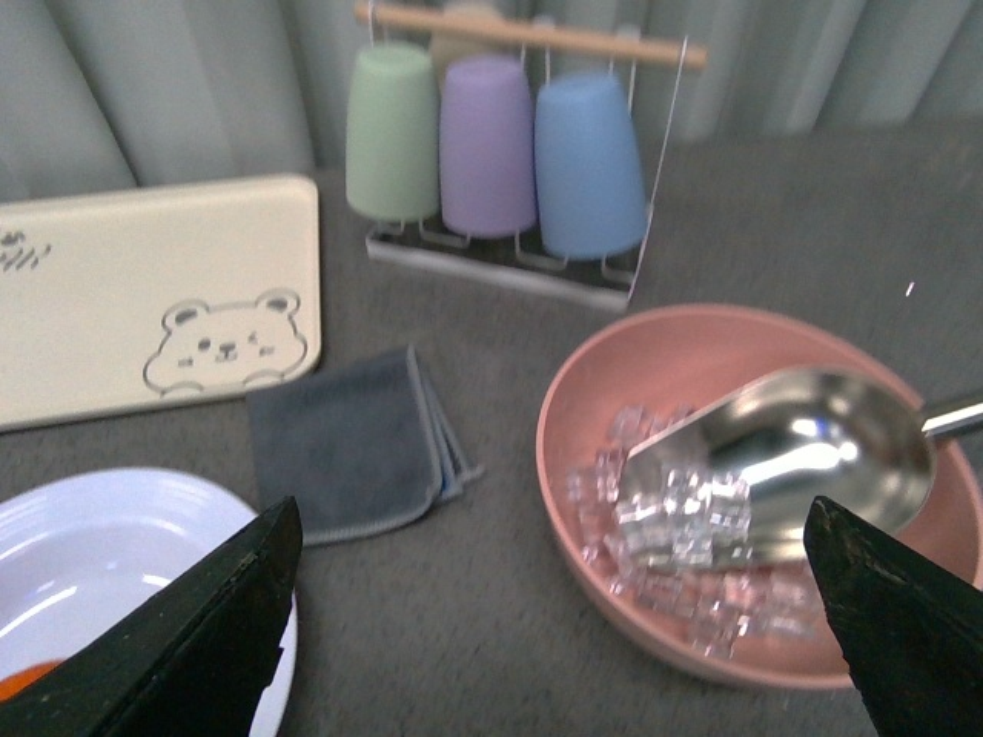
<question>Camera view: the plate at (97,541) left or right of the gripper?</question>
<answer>left</answer>
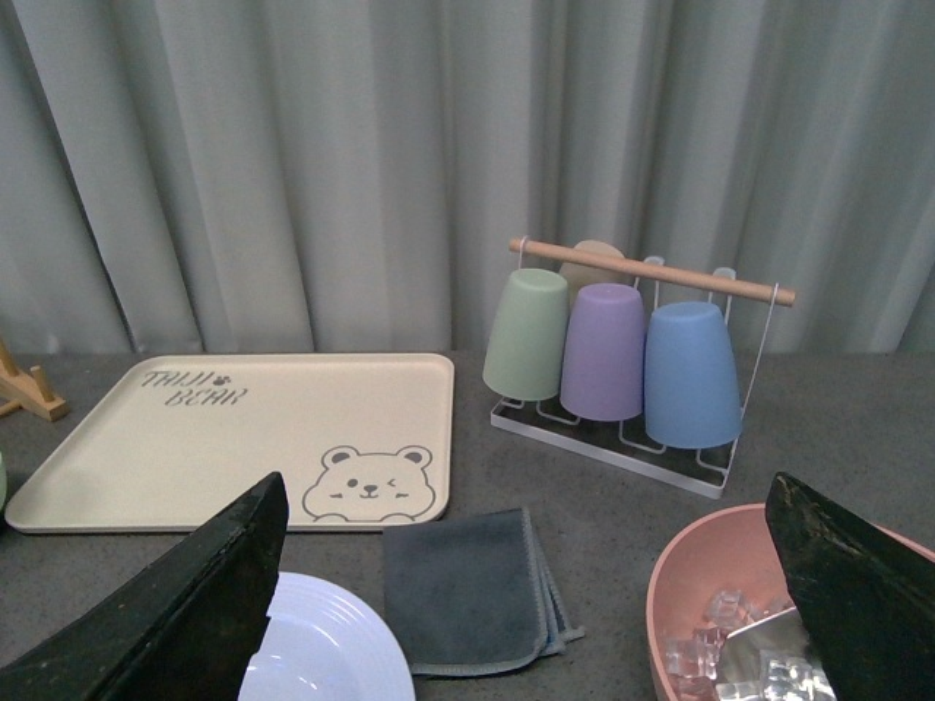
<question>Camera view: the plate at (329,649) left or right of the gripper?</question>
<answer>left</answer>
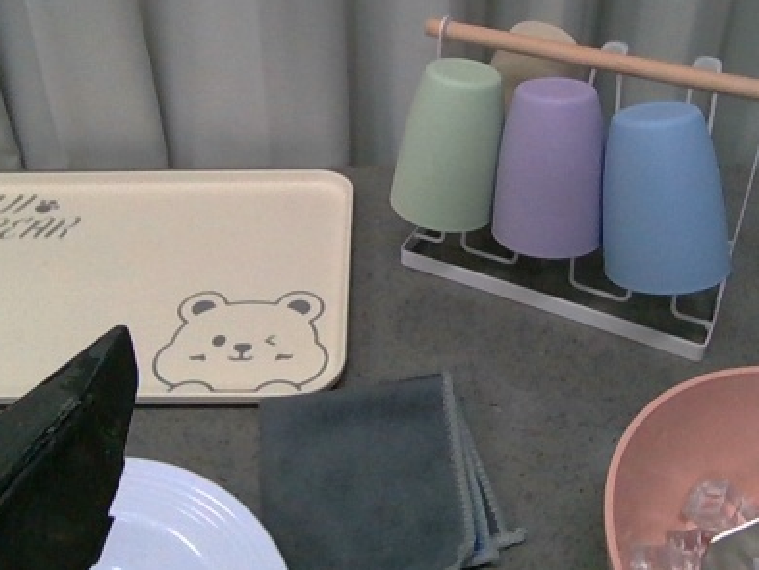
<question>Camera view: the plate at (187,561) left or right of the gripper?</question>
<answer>left</answer>
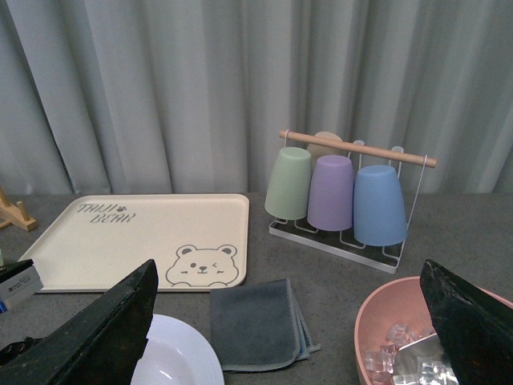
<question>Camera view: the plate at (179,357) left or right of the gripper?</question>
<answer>left</answer>
